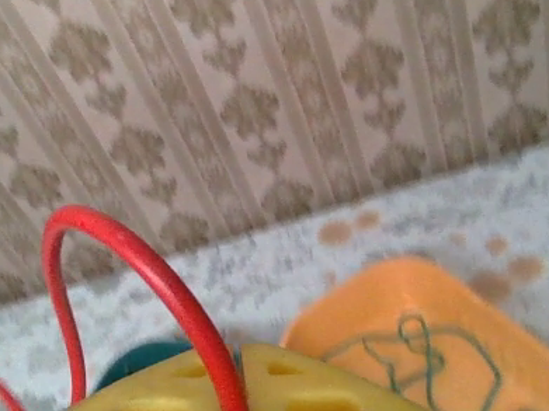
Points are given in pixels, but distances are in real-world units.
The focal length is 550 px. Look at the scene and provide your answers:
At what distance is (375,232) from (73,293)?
40.5 cm

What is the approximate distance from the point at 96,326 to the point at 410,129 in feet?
1.463

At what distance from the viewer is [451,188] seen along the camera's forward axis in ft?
2.128

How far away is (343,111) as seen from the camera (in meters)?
0.623

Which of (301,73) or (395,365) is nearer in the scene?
(395,365)

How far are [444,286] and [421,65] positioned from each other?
0.807ft

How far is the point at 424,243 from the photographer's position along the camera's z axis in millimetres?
604

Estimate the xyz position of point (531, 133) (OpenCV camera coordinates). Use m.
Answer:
(0.301, -0.085, 0.663)

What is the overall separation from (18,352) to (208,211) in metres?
0.298

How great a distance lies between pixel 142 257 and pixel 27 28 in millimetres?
549

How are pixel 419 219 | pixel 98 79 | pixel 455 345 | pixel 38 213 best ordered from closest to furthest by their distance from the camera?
pixel 455 345 < pixel 98 79 < pixel 419 219 < pixel 38 213

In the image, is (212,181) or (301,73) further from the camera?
(212,181)

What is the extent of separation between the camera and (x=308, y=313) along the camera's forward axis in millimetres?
498

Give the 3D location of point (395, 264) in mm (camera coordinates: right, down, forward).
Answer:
(108, 52, 512)

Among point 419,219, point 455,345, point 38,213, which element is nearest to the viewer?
point 455,345

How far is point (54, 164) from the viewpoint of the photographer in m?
0.635

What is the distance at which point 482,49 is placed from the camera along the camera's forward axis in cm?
58.8

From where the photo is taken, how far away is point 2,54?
1.782 feet

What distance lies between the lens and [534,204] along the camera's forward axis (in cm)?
59.5

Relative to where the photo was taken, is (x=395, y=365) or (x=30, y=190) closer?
(x=395, y=365)

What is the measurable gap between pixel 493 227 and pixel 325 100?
0.726ft

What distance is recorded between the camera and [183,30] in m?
0.546

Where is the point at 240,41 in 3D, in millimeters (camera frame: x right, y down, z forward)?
(-35, -171, 559)
